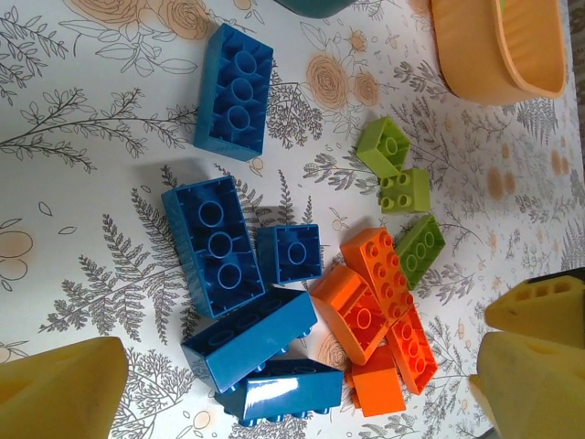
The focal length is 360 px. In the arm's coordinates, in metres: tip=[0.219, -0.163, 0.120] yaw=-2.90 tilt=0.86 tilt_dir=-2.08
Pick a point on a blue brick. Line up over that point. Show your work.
Blue brick: at (234, 347)
Spot straight below the gripper: (169, 313)
Offset right in the image ≈ 0.021 m
Offset up in the image ≈ -0.015 m
Image right, in the arm's axes = (cos(yaw), sin(yaw)) = (cos(-2.90), sin(-2.90)) = (-0.971, -0.239)
Image up, in the arm's axes = (-sin(yaw), cos(yaw)) = (0.239, -0.971)
Move = offset right · image right + offset up · image up = 0.021 · (-0.971, -0.239) + (-0.015) · (0.239, -0.971) = (-0.024, 0.010) m
Target = tip + move = (0.219, -0.163) + (-0.024, 0.010) = (0.195, -0.153) m
Distance to move = √((-0.024)² + 0.010²) = 0.026 m
Lined up before the move (within 0.02 m)? 0.026 ≥ 0.02, so no
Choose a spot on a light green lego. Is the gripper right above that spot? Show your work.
Light green lego: at (382, 148)
Spot straight below the gripper: (169, 313)
Offset right in the image ≈ 0.144 m
Offset up in the image ≈ 0.107 m
Image right, in the arm's axes = (cos(yaw), sin(yaw)) = (cos(-2.90), sin(-2.90)) = (-0.971, -0.239)
Image up, in the arm's axes = (-sin(yaw), cos(yaw)) = (0.239, -0.971)
Move = offset right · image right + offset up · image up = 0.144 · (-0.971, -0.239) + 0.107 · (0.239, -0.971) = (-0.114, -0.138) m
Target = tip + move = (0.219, -0.163) + (-0.114, -0.138) = (0.105, -0.301) m
Distance to move = √((-0.114)² + (-0.138)²) = 0.179 m
Lined up (within 0.02 m)? 0.179 ≥ 0.02, so no
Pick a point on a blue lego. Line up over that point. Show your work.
Blue lego: at (239, 61)
Spot straight below the gripper: (169, 313)
Offset right in the image ≈ 0.027 m
Offset up in the image ≈ 0.133 m
Image right, in the arm's axes = (cos(yaw), sin(yaw)) = (cos(-2.90), sin(-2.90)) = (-0.971, -0.239)
Image up, in the arm's axes = (-sin(yaw), cos(yaw)) = (0.239, -0.971)
Move = offset right · image right + offset up · image up = 0.027 · (-0.971, -0.239) + 0.133 · (0.239, -0.971) = (0.006, -0.136) m
Target = tip + move = (0.219, -0.163) + (0.006, -0.136) = (0.225, -0.299) m
Distance to move = √(0.006² + (-0.136)²) = 0.136 m
Lined up before the move (within 0.02 m)? 0.136 ≥ 0.02, so no
